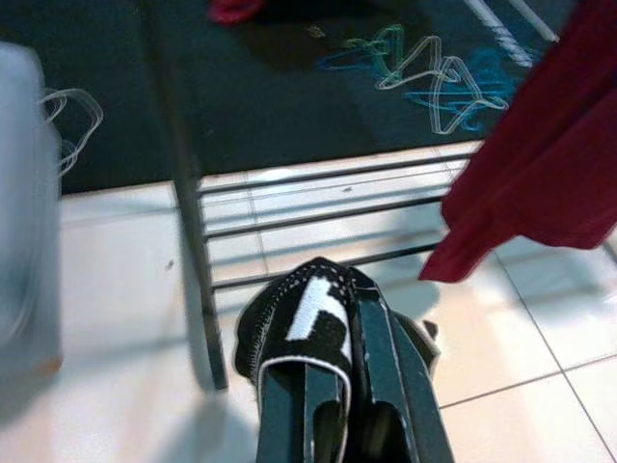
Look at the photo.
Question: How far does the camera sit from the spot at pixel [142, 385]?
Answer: 0.652 metres

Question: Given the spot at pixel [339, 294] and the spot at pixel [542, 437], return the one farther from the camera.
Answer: The spot at pixel [542, 437]

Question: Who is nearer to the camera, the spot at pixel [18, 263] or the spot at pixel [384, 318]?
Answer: The spot at pixel [384, 318]

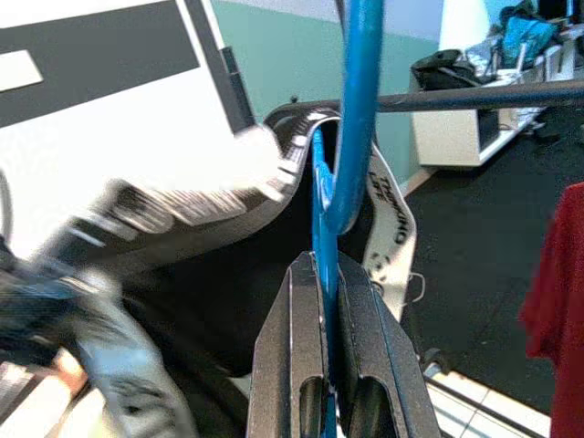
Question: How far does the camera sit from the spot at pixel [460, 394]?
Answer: 0.921 metres

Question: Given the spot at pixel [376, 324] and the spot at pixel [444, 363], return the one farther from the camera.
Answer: The spot at pixel [444, 363]

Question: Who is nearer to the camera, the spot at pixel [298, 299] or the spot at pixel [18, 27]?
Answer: The spot at pixel [298, 299]

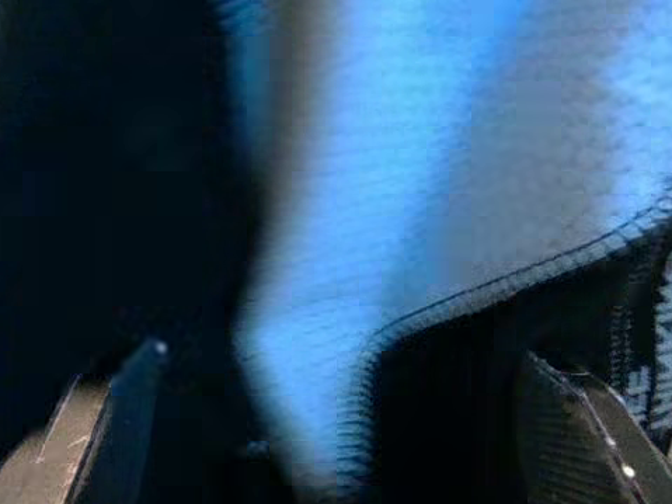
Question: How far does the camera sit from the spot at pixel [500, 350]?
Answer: 0.100 metres

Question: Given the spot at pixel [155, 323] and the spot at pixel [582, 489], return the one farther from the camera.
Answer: The spot at pixel [155, 323]

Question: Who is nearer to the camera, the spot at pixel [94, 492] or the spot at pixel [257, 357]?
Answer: The spot at pixel [94, 492]

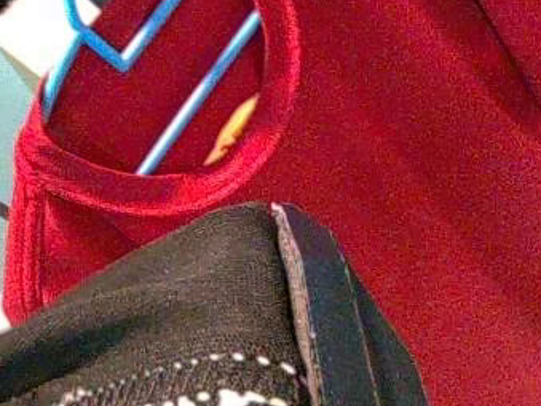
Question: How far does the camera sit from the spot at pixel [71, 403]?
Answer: 0.088 metres

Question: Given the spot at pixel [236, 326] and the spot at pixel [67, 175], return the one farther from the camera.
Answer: The spot at pixel [67, 175]

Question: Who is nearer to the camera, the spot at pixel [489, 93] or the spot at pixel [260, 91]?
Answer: The spot at pixel [260, 91]

